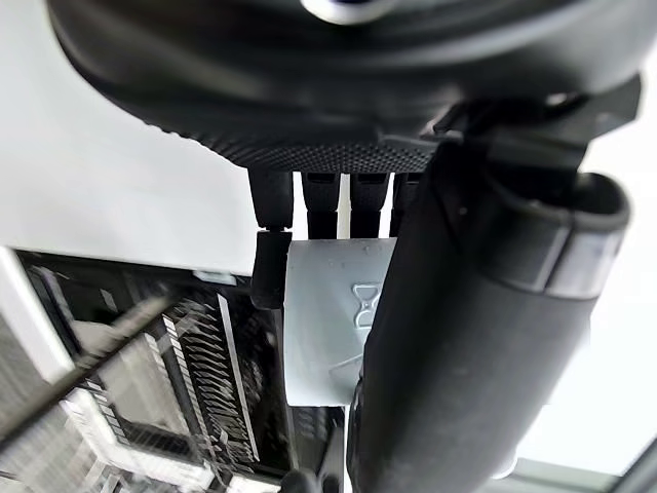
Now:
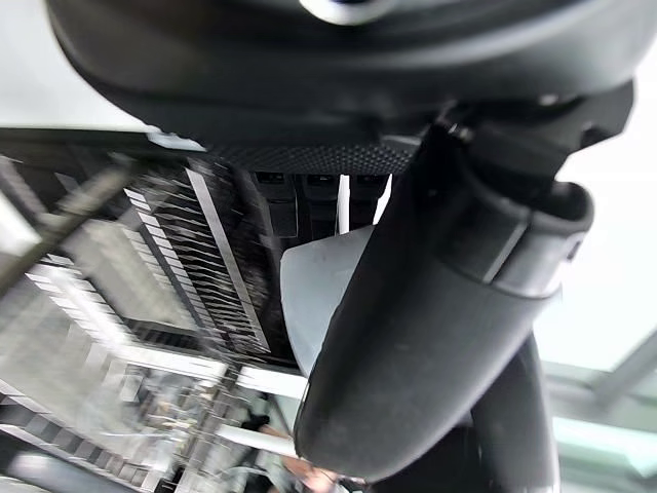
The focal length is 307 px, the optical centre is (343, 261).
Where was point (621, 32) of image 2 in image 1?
on the gripper
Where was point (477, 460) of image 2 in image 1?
out of view
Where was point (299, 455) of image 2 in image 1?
out of view
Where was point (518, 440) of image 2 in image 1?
out of view
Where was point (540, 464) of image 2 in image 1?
out of view
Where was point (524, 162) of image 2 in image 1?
on the gripper
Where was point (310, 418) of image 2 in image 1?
on the gripper
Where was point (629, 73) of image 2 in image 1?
on the gripper
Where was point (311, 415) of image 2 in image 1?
on the gripper
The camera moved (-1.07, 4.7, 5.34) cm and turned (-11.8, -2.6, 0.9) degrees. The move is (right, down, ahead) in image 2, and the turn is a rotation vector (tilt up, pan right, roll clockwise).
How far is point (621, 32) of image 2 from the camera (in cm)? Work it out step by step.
In image 1: it moves with the camera, so can't triangulate
Depth ≈ 3.7 cm
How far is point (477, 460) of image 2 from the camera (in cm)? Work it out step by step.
In image 1: out of view, so can't triangulate
Depth ≈ 8.9 cm
